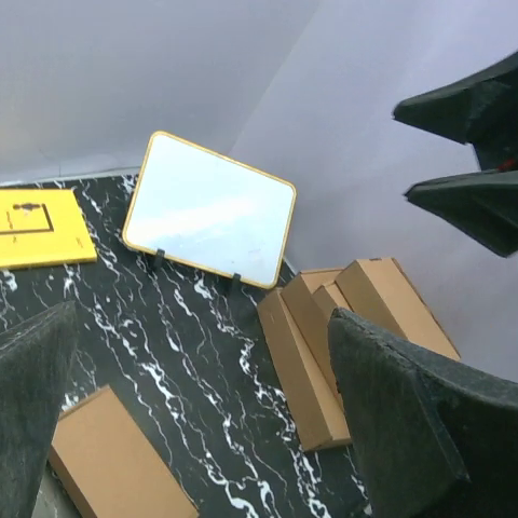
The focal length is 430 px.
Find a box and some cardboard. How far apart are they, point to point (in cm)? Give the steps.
Box: pixel (317, 416), depth ~ 62.8 cm
Cardboard: pixel (107, 464), depth ~ 46.3 cm
Offset in the image plane ~ 27.5 cm
Depth offset = 62.8 - 46.3 = 16.5 cm
Total distance = sqrt(offset in the image plane**2 + depth offset**2) = sqrt(27.5**2 + 16.5**2) = 32.1 cm
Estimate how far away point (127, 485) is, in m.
0.46
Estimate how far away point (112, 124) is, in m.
0.77
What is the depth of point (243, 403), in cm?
64.7
